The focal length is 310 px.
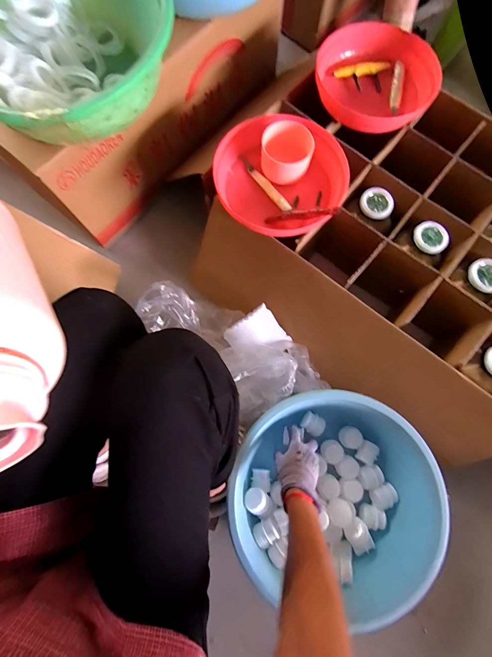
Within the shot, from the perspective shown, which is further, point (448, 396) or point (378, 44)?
point (378, 44)

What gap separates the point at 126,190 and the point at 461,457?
891 millimetres

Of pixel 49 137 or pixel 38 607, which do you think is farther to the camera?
pixel 49 137

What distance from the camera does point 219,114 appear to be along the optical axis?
77.5 cm

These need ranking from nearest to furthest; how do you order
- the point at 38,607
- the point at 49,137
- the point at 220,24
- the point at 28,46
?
the point at 38,607
the point at 49,137
the point at 28,46
the point at 220,24

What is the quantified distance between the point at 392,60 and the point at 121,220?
27.03 inches

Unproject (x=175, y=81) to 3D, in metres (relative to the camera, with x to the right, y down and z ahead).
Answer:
(-0.139, -0.484, 0.611)

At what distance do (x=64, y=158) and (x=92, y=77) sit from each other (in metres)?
0.139

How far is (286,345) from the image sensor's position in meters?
0.665

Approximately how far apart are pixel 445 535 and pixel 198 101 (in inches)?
39.01

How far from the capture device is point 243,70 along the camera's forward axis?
29.37 inches

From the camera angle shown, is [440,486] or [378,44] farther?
[378,44]

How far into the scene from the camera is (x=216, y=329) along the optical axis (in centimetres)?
69.6

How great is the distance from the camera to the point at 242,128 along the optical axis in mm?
571

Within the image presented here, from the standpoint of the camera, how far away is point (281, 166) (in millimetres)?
555

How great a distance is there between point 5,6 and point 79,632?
0.888m

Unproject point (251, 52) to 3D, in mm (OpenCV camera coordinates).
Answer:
(13, -651, 736)

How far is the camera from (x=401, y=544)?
602mm

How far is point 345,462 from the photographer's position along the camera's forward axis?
671 mm

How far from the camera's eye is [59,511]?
0.322 metres

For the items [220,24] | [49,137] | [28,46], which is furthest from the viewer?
[220,24]

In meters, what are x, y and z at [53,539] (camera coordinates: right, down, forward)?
(-0.198, 0.217, 0.322)

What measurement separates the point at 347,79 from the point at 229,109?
11.50 inches
